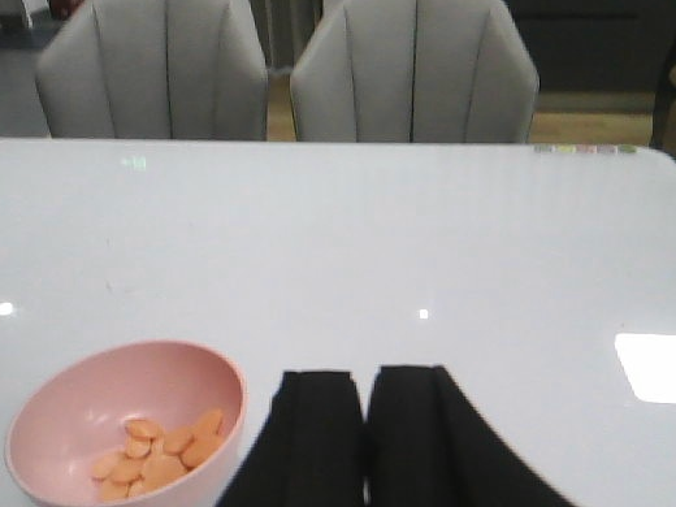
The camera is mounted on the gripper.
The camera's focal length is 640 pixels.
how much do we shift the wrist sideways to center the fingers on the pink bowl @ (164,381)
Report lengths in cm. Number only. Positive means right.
-12.7
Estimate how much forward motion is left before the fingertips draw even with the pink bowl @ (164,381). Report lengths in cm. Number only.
26.6
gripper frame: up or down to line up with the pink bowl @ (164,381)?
down
